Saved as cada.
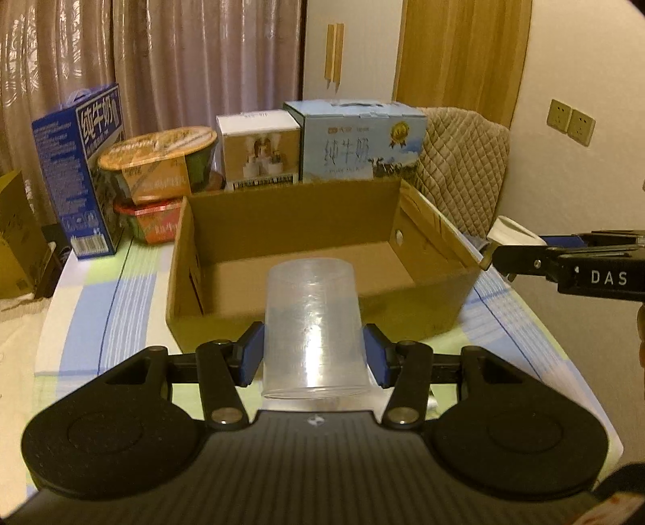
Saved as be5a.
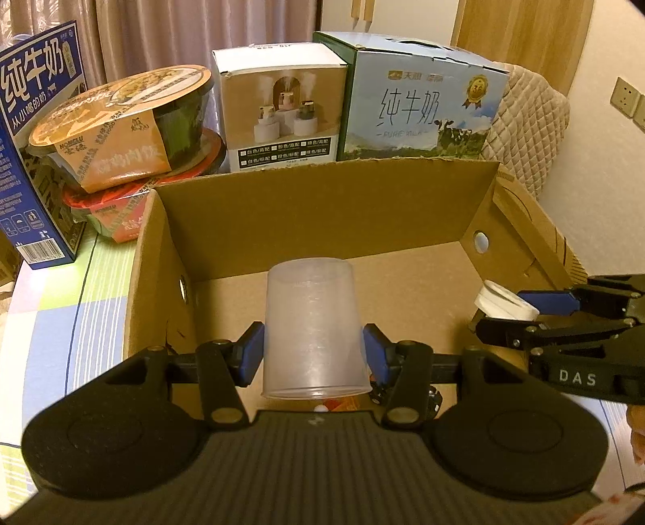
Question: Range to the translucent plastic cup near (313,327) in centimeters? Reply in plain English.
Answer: The translucent plastic cup near (313,327) lies at roughly 13.4 cm from the camera.

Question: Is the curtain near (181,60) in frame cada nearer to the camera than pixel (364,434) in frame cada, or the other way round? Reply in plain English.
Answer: Measured from the camera, the closer of pixel (364,434) in frame cada and the curtain near (181,60) in frame cada is pixel (364,434) in frame cada.

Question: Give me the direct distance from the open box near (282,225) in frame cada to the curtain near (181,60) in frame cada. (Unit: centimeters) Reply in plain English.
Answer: The actual distance between the open box near (282,225) in frame cada and the curtain near (181,60) in frame cada is close to 119.3 cm.

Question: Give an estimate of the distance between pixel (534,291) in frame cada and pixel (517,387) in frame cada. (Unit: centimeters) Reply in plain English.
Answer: Pixel (534,291) in frame cada and pixel (517,387) in frame cada sit about 106.7 cm from each other.

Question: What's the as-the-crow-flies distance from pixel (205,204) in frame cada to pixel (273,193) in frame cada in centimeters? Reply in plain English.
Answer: The Euclidean distance from pixel (205,204) in frame cada to pixel (273,193) in frame cada measures 9.7 cm.

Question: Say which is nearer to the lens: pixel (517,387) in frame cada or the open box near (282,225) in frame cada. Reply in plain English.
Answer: Of pixel (517,387) in frame cada and the open box near (282,225) in frame cada, the shallower in depth is pixel (517,387) in frame cada.

